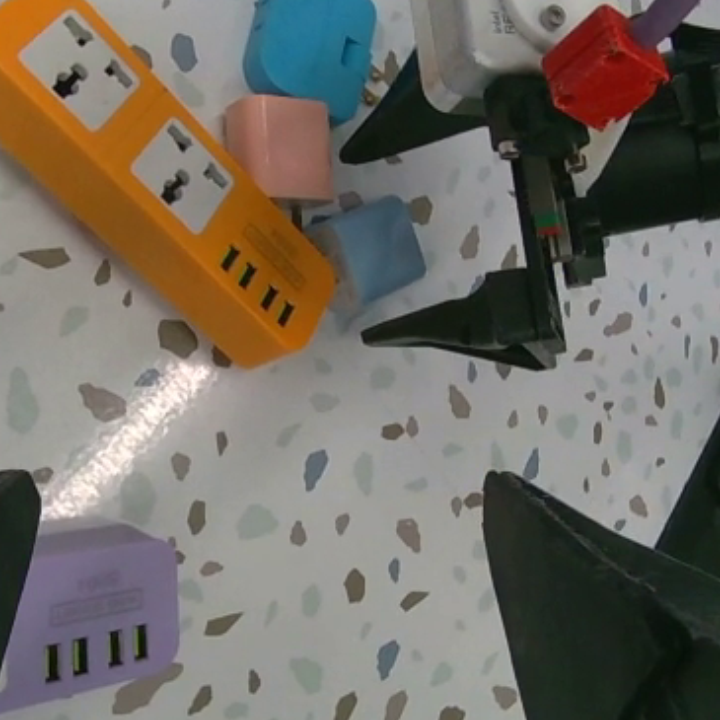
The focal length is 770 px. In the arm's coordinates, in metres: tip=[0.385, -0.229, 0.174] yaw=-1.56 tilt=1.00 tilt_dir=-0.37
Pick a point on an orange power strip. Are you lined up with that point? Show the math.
Orange power strip: at (42, 73)
Spot straight below the gripper: (51, 441)
Error right in the picture ≈ -0.016 m
Error up in the picture ≈ 0.123 m
Picture right, in the arm's axes = (cos(yaw), sin(yaw)) = (cos(-1.56), sin(-1.56)) = (0.011, -1.000)
Picture up, in the arm's axes = (-sin(yaw), cos(yaw)) = (1.000, 0.011)
Move = error right * picture right + error up * picture up = -0.016 * (0.011, -1.000) + 0.123 * (1.000, 0.011) = (0.123, 0.017) m
New position = tip + move = (0.385, -0.229) + (0.123, 0.017) = (0.508, -0.212) m
Distance to move = sqrt(0.123^2 + 0.017^2) = 0.124 m
Lined up (within 0.02 m)? 0.124 >= 0.02, so no
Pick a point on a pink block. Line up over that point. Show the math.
Pink block: at (275, 133)
Spot straight below the gripper: (51, 441)
Error right in the picture ≈ 0.079 m
Error up in the picture ≈ 0.125 m
Picture right, in the arm's axes = (cos(yaw), sin(yaw)) = (cos(-1.56), sin(-1.56)) = (0.011, -1.000)
Picture up, in the arm's axes = (-sin(yaw), cos(yaw)) = (1.000, 0.011)
Move = error right * picture right + error up * picture up = 0.079 * (0.011, -1.000) + 0.125 * (1.000, 0.011) = (0.126, -0.078) m
New position = tip + move = (0.385, -0.229) + (0.126, -0.078) = (0.511, -0.307) m
Distance to move = sqrt(0.126^2 + (-0.078)^2) = 0.148 m
Lined up before the move (within 0.02 m)? 0.148 >= 0.02, so no
